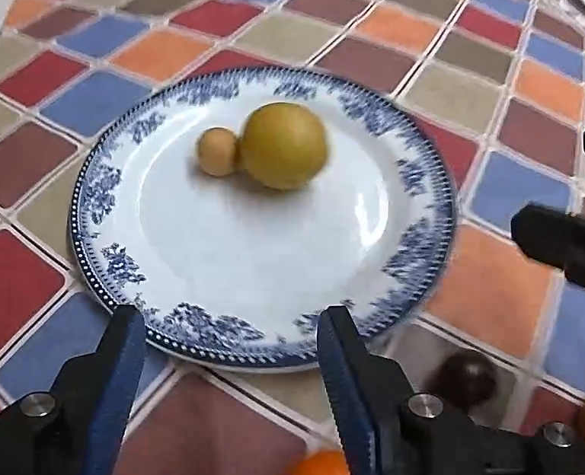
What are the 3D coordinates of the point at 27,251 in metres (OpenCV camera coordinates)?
(-0.151, 0.010, 0.238)

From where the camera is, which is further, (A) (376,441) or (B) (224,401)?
(B) (224,401)

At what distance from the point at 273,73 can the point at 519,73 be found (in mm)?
227

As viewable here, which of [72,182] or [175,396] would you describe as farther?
[72,182]

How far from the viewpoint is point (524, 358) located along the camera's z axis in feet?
0.706

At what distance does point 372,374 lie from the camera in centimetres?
9.6

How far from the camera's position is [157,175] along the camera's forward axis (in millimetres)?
270

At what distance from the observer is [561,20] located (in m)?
0.451

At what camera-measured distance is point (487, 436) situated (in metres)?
0.080

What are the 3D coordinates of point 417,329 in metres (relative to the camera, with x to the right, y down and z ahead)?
(0.063, 0.046, 0.224)

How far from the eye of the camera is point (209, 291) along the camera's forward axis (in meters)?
0.226

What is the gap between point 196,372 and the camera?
207 mm

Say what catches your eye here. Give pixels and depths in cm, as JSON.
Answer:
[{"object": "blue-rimmed plate", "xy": [114, 268], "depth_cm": 22.3}, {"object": "small tan fruit", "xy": [217, 152], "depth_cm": 25.9}, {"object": "large yellow pear", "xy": [283, 146], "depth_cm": 24.1}, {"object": "checked cloth", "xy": [502, 47], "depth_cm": 39.1}]

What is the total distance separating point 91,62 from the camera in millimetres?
351

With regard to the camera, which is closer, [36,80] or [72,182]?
[72,182]

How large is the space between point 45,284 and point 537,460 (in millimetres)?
237

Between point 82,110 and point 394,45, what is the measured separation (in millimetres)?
264

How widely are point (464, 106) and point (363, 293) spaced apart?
0.190 m
